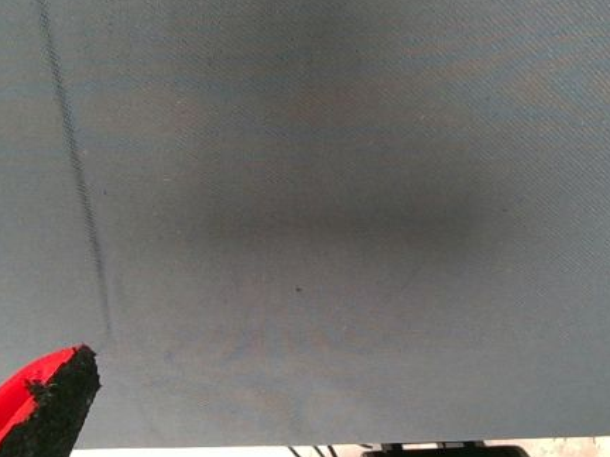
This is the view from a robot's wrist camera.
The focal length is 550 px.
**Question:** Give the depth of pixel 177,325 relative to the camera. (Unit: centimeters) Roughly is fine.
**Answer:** 20 centimeters

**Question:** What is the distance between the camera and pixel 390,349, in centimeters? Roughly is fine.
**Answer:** 21 centimeters

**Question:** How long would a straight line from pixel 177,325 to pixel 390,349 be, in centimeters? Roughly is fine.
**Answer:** 8 centimeters

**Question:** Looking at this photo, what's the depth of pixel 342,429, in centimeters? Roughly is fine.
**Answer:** 24 centimeters

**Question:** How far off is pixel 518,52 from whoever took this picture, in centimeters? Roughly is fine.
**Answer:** 16 centimeters

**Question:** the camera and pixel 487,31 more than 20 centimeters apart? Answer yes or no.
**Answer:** no

